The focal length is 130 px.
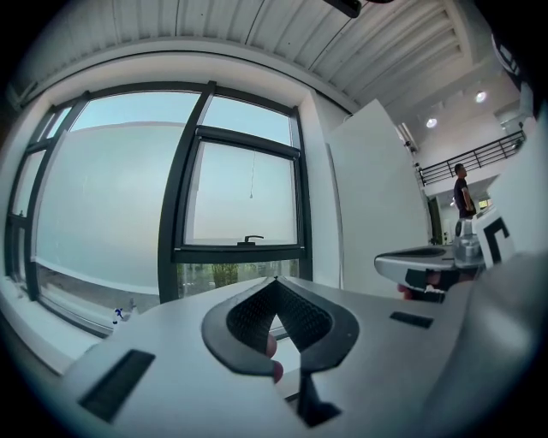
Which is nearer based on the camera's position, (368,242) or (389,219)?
(389,219)

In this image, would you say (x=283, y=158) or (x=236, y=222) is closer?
(x=236, y=222)

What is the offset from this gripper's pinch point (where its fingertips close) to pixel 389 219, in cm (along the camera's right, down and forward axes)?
(49.5, -4.1, 34.4)

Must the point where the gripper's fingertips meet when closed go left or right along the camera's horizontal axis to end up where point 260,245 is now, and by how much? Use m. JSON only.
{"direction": "left", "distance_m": 0.095}

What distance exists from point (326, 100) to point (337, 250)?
1.550 meters

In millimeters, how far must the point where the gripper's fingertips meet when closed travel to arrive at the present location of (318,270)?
847

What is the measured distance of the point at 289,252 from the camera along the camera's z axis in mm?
899

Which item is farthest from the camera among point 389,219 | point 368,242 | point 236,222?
point 236,222

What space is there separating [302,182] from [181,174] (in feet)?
2.817

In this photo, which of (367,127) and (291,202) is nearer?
(367,127)

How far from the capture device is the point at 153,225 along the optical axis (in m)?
0.607

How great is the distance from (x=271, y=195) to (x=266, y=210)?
0.134 metres

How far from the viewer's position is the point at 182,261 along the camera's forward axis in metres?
0.618

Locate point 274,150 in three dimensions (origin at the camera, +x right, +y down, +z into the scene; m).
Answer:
(0.007, -0.533, 0.966)

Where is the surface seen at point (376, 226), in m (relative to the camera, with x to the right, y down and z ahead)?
(0.477, 0.045, 0.509)

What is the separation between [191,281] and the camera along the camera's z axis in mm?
688

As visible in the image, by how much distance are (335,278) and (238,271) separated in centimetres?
61.8

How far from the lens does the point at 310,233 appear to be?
937 millimetres

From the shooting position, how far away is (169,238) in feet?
1.880

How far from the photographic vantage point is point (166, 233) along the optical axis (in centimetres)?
56.8

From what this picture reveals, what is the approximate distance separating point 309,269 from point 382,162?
0.806m

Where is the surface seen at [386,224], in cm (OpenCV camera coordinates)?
(49.7, 3.5, 46.3)

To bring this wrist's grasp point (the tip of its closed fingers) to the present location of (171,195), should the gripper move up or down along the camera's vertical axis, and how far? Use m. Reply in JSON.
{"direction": "up", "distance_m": 0.172}

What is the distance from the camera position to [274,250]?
2.807ft

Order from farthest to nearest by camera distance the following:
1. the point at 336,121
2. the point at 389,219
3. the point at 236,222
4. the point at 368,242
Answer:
the point at 336,121, the point at 236,222, the point at 368,242, the point at 389,219

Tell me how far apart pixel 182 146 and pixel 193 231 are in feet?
1.796

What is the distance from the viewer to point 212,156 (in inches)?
33.53
